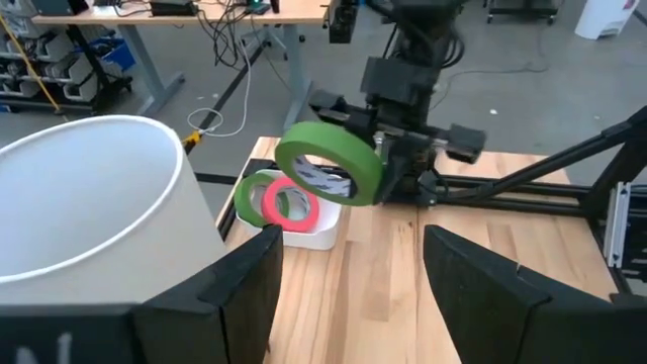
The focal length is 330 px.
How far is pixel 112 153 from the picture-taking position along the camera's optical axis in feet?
0.934

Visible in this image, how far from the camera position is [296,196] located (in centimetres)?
66.2

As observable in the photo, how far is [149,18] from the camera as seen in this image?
1.868 metres

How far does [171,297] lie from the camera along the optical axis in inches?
2.41

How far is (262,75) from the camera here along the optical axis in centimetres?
293.0

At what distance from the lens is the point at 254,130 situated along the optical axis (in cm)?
238.9

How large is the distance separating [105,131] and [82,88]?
9.401 feet

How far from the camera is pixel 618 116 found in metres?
2.286

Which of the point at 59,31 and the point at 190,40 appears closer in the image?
the point at 59,31

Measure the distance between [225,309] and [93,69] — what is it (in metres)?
3.229

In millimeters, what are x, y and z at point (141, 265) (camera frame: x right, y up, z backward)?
(-116, -50, -203)

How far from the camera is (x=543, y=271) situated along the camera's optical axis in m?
0.588

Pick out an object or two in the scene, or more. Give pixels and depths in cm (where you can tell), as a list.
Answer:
- red ring (283, 205)
- white tray (307, 238): 62.1 cm
- green tape ring (329, 173)

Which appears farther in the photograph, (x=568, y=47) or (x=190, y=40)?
(x=190, y=40)

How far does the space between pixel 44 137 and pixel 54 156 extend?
0.054ft

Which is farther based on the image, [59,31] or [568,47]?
[568,47]

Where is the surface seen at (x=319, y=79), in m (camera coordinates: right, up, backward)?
(-0.054, 0.917, -2.833)

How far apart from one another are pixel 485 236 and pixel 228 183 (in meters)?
1.657
